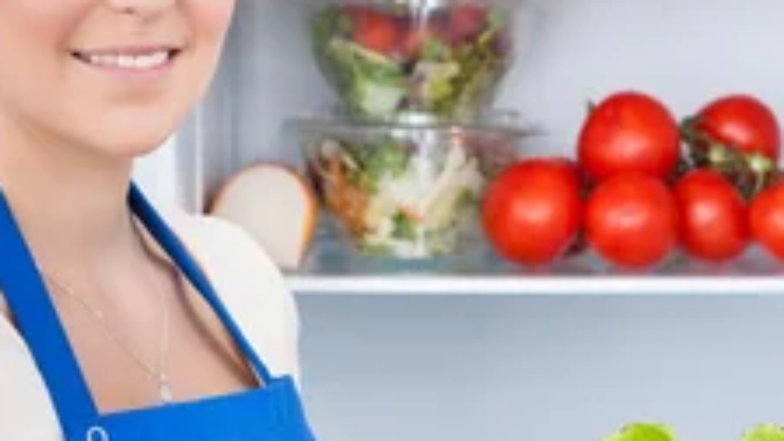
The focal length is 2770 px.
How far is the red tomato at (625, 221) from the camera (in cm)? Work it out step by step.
Endpoints: (631, 171), (631, 271)
Physical size: about 7.2 cm
Size in pixels = 271 - 171 = 100 px
Depth = focal length * physical size / size in pixels = 2770 * 7.2 / 100 = 199.4 cm
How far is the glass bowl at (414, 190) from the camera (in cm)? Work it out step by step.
Endpoints: (297, 130), (531, 135)
Physical size: about 17.0 cm
Size in pixels = sqrt((531 - 297)^2 + (135 - 130)^2) = 234 px
Depth = focal length * physical size / size in pixels = 2770 * 17.0 / 234 = 201.2 cm
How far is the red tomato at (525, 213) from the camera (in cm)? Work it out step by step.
Endpoints: (531, 157), (531, 269)
Physical size: about 8.1 cm
Size in pixels = 269 - 157 = 112 px
Depth = focal length * physical size / size in pixels = 2770 * 8.1 / 112 = 200.3 cm
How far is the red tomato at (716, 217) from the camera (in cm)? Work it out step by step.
Endpoints: (711, 169), (711, 266)
Physical size: about 7.1 cm
Size in pixels = 266 - 169 = 97 px
Depth = focal length * physical size / size in pixels = 2770 * 7.1 / 97 = 202.8 cm
